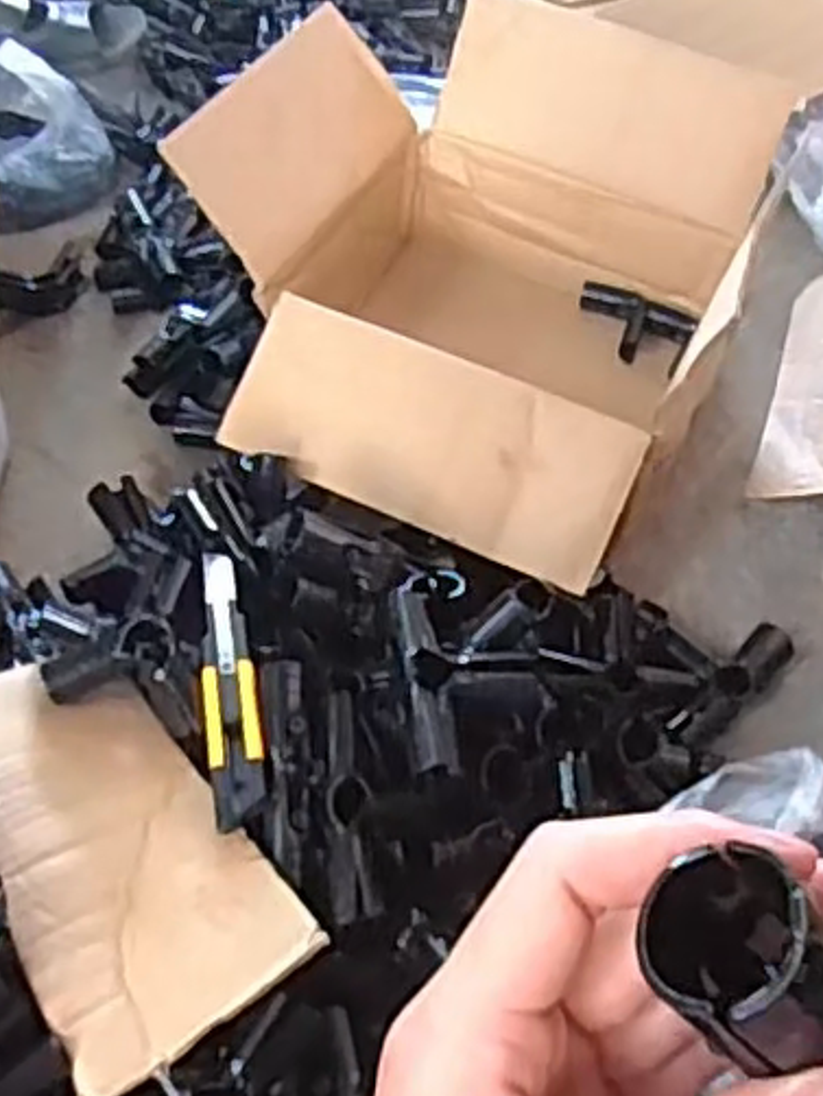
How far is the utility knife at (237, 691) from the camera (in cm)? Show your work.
Edges: (213, 552), (244, 824)
True size across the view ≈ 16.8 cm
Size in the image = √((244 − 213)² + (824 − 552)²) = 274 px
Focal length ≈ 1260 px
Distance from the camera = focal length × true size ÷ size in the image = 1260 × 16.8 ÷ 274 = 77.3 cm
